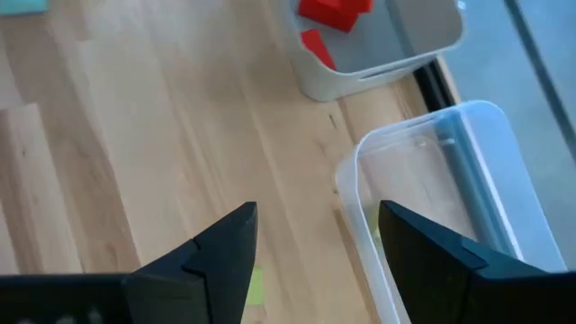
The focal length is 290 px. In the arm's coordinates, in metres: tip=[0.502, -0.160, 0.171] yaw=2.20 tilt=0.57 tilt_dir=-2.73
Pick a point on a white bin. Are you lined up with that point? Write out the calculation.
White bin: pixel (410, 28)
Where the gripper would land: (280, 216)
Offset right in the picture: about 0.137 m
Offset up in the picture: about 0.200 m
Picture right, in the arm's axes = (cos(yaw), sin(yaw)) = (cos(2.20), sin(2.20)) = (-0.589, 0.808)
Picture up, in the arm's axes = (-sin(yaw), cos(yaw)) = (-0.808, -0.589)
Move = offset right * picture right + offset up * picture up = 0.137 * (-0.589, 0.808) + 0.200 * (-0.808, -0.589) = (-0.242, -0.007) m
Target = tip + move = (0.502, -0.160) + (-0.242, -0.007) = (0.260, -0.167) m
Length of the move = sqrt((-0.242)^2 + (-0.007)^2) = 0.242 m
Lined up (within 0.02 m)? 0.242 >= 0.02, so no
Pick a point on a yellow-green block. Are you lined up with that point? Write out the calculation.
Yellow-green block: pixel (255, 300)
Where the gripper would land: (280, 216)
Offset right in the picture: about -0.021 m
Offset up in the picture: about -0.075 m
Picture right, in the arm's axes = (cos(yaw), sin(yaw)) = (cos(2.20), sin(2.20)) = (-0.589, 0.808)
Picture up, in the arm's axes = (-sin(yaw), cos(yaw)) = (-0.808, -0.589)
Move = offset right * picture right + offset up * picture up = -0.021 * (-0.589, 0.808) + (-0.075) * (-0.808, -0.589) = (0.073, 0.027) m
Target = tip + move = (0.502, -0.160) + (0.073, 0.027) = (0.575, -0.133) m
Length of the move = sqrt(0.073^2 + 0.027^2) = 0.078 m
Lined up (within 0.02 m)? 0.078 >= 0.02, so no
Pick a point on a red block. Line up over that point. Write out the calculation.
Red block: pixel (310, 36)
Where the gripper would land: (280, 216)
Offset right in the picture: about 0.027 m
Offset up in the picture: about 0.180 m
Picture right, in the arm's axes = (cos(yaw), sin(yaw)) = (cos(2.20), sin(2.20)) = (-0.589, 0.808)
Picture up, in the arm's axes = (-sin(yaw), cos(yaw)) = (-0.808, -0.589)
Move = offset right * picture right + offset up * picture up = 0.027 * (-0.589, 0.808) + 0.180 * (-0.808, -0.589) = (-0.161, -0.084) m
Target = tip + move = (0.502, -0.160) + (-0.161, -0.084) = (0.341, -0.244) m
Length of the move = sqrt((-0.161)^2 + (-0.084)^2) = 0.182 m
Lined up before the move (within 0.02 m)? 0.182 >= 0.02, so no
